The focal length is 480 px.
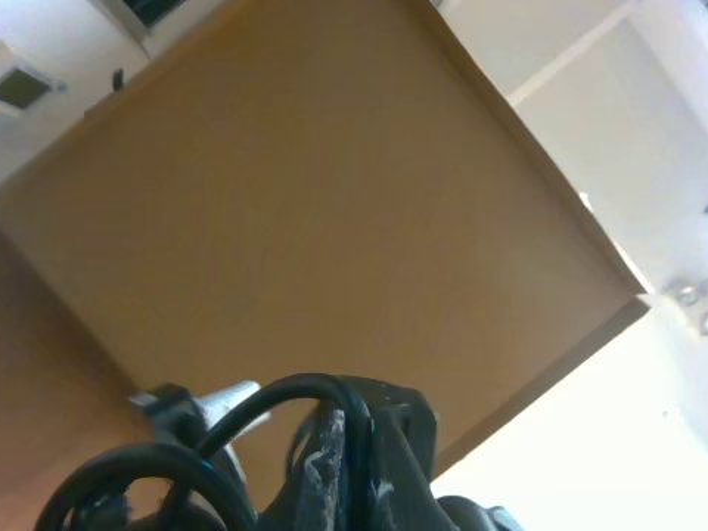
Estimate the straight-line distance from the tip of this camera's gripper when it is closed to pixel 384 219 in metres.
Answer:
0.742

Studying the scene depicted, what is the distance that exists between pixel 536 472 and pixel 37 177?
2595 mm

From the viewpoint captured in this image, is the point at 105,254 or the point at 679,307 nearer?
the point at 105,254

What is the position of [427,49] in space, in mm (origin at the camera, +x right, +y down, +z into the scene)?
(125, -370, 815)

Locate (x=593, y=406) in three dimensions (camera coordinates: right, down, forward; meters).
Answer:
(1.288, 0.756, 2.520)

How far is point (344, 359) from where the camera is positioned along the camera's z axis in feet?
2.731

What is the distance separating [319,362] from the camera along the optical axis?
2.731 ft

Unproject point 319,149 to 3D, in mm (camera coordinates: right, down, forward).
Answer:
(-59, -199, 824)

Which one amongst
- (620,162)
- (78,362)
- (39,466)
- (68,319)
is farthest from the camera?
(620,162)

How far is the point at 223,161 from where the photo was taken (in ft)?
2.705

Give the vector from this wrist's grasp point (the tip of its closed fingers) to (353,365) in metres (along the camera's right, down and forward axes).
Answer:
(-0.003, 0.139, 0.737)

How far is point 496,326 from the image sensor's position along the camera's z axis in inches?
32.68

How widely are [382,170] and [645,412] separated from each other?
8.115ft

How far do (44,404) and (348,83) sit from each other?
0.656 m

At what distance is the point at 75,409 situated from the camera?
65.7 centimetres

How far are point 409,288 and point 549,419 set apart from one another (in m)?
2.091

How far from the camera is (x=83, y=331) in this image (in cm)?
80.4

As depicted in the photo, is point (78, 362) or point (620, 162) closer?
point (78, 362)

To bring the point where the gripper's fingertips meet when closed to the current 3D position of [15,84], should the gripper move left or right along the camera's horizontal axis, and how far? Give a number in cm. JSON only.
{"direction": "left", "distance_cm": 44.2}

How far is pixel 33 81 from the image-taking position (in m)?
0.646

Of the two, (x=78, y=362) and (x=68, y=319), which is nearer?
(x=78, y=362)

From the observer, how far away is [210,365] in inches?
32.74

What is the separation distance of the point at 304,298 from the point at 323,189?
0.190m

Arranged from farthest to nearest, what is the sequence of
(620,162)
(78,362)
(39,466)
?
(620,162)
(78,362)
(39,466)

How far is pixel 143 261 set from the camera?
826 mm

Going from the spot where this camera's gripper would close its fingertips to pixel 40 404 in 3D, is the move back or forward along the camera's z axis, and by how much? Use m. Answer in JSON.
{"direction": "forward", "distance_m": 0.515}

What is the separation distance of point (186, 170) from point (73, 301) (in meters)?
0.296
